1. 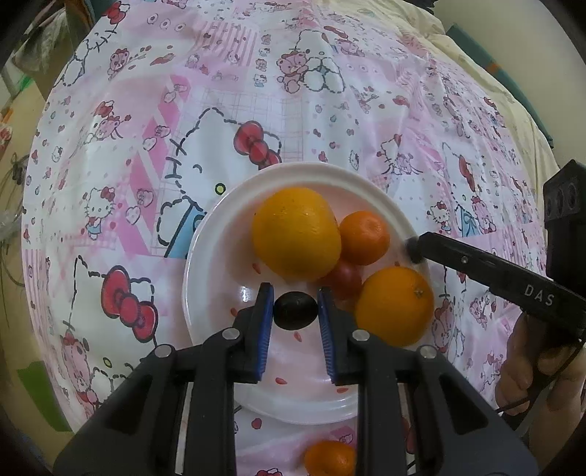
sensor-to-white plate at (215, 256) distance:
139 millimetres
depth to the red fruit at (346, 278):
155 millimetres
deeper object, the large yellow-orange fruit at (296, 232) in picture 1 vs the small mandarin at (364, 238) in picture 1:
the small mandarin
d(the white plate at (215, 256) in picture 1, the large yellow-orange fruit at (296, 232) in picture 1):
56 millimetres
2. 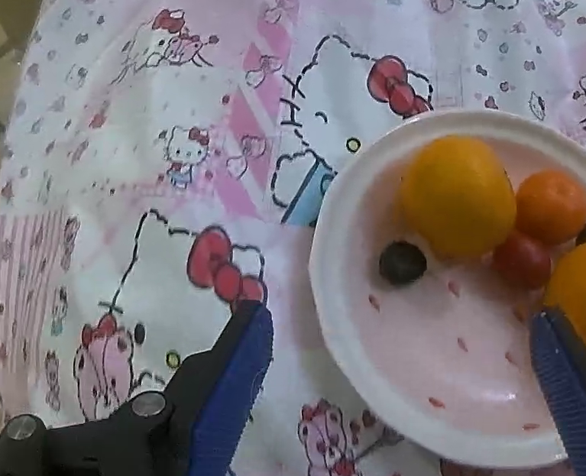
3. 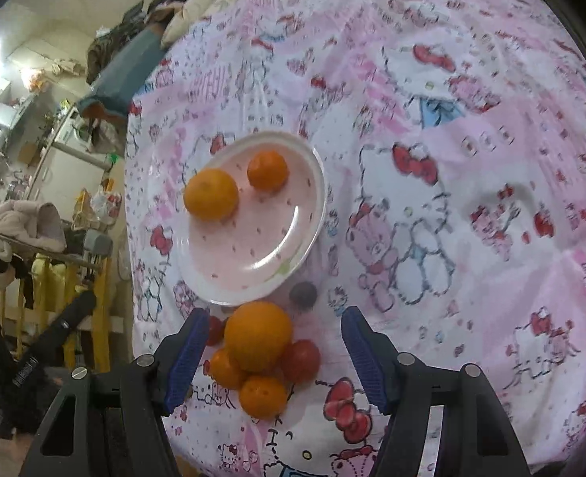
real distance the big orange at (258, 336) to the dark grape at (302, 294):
56 millimetres
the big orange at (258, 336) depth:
178 millimetres
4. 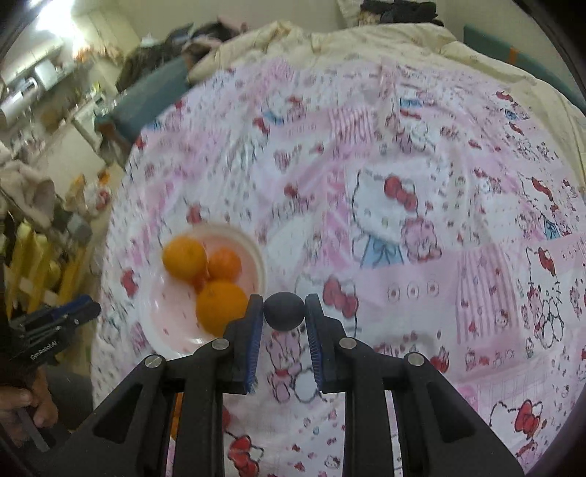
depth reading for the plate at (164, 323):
270 millimetres
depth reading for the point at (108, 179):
1715 millimetres
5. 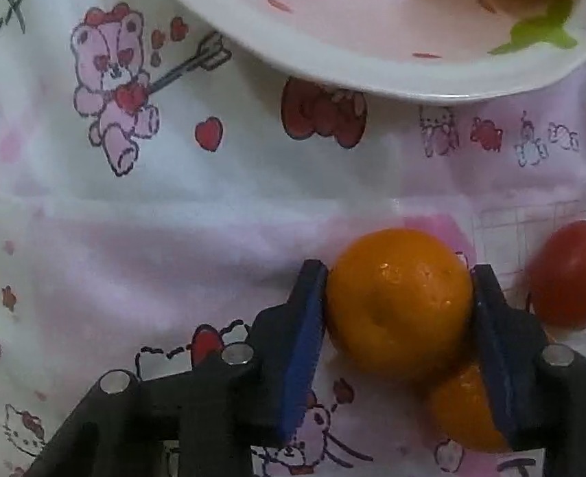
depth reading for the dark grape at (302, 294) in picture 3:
213 millimetres
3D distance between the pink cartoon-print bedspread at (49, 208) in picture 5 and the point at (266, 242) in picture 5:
67 millimetres
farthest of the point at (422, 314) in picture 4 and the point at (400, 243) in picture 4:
the point at (400, 243) in picture 4
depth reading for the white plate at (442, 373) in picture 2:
215 millimetres
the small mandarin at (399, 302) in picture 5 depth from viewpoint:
100 millimetres
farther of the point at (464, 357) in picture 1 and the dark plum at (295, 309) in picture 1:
the point at (464, 357) in picture 1
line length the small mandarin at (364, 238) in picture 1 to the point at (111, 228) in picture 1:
178 millimetres
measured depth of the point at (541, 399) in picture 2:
204 millimetres
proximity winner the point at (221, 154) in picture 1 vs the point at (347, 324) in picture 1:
the point at (347, 324) in picture 1
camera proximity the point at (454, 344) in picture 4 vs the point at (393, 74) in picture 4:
the point at (454, 344) in picture 4
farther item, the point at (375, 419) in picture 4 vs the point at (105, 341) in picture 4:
the point at (105, 341) in picture 4
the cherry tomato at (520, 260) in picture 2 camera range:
217 millimetres
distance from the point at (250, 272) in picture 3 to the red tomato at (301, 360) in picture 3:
105 millimetres
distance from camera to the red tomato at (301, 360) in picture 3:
179 millimetres
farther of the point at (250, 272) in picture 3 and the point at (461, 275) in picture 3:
the point at (250, 272) in picture 3
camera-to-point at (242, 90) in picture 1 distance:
190 millimetres
